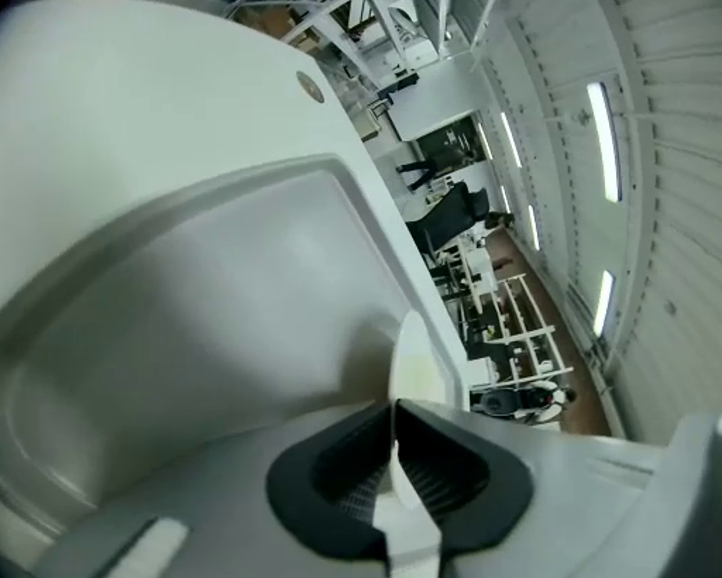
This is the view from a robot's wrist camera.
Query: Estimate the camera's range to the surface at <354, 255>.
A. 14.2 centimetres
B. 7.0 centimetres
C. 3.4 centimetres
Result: A.
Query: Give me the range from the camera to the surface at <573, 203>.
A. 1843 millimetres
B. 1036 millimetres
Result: A.
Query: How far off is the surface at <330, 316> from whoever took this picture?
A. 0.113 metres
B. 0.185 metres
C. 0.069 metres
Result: A.
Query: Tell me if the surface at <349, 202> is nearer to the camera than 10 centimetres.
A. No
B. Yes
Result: A.
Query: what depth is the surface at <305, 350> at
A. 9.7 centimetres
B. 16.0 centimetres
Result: A.
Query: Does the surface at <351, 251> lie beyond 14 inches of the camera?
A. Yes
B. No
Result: B.
